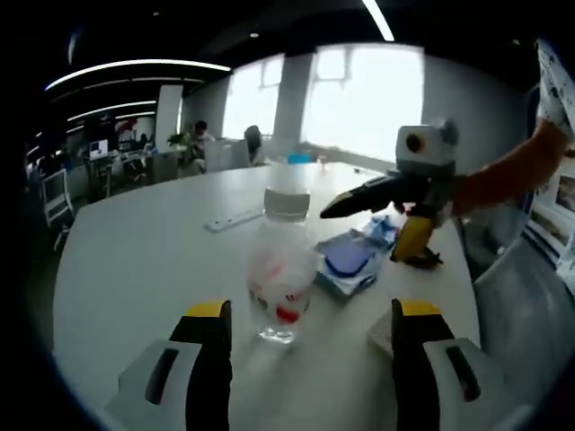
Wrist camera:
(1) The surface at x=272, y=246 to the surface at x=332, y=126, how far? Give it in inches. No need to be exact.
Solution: 112 in
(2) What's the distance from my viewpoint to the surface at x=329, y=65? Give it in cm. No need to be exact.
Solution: 224 cm
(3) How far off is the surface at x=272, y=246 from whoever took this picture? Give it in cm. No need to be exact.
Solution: 13 cm
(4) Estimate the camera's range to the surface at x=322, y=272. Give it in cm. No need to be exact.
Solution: 29 cm
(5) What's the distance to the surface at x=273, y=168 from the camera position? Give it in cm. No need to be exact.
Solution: 120 cm
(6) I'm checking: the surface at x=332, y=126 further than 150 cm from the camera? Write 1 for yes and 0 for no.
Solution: 1
